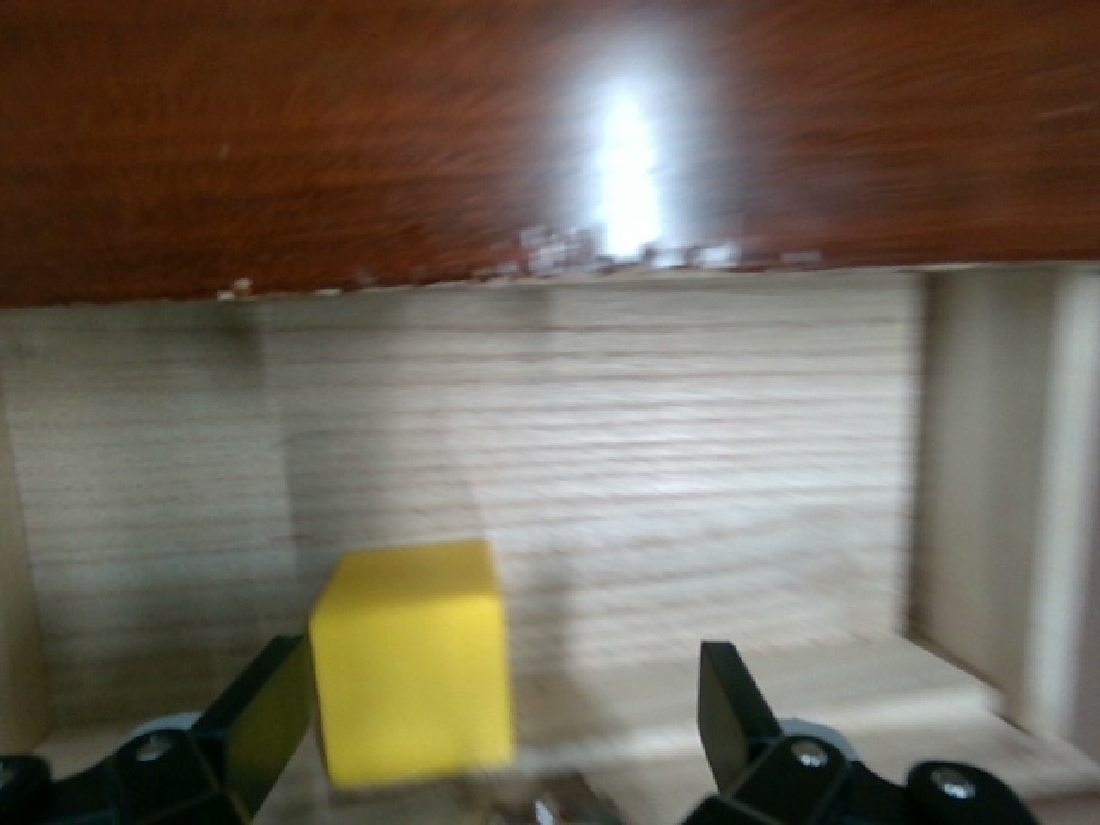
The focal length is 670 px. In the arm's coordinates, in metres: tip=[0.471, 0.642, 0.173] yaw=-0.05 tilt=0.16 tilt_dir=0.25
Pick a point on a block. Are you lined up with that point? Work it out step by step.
Block: pixel (413, 662)
Spot straight below the gripper: (509, 651)
Error right in the image ≈ -0.024 m
Error up in the image ≈ 0.000 m
Image right, in the arm's axes = (cos(yaw), sin(yaw)) = (cos(-0.05), sin(-0.05)) = (0.999, -0.050)
Image up, in the arm's axes = (-sin(yaw), cos(yaw)) = (0.050, 0.999)
Move = error right × image right + error up × image up = -0.024 × (0.999, -0.050) + 0.000 × (0.050, 0.999) = (-0.024, 0.001) m
Target = tip + move = (0.471, 0.642) + (-0.024, 0.001) = (0.447, 0.643) m
Length of the move = √((-0.024)² + 0.001²) = 0.024 m
Lined up (within 0.02 m)? 0.024 ≥ 0.02, so no
